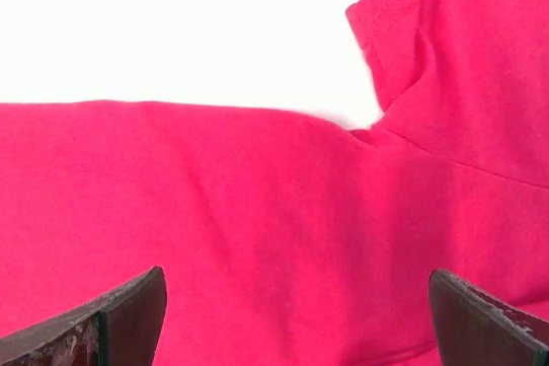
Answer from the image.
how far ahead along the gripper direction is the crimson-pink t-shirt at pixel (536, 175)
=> 2.2 in
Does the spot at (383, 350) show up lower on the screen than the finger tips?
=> yes
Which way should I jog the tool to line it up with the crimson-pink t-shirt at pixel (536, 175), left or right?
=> right
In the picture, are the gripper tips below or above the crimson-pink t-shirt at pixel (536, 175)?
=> below
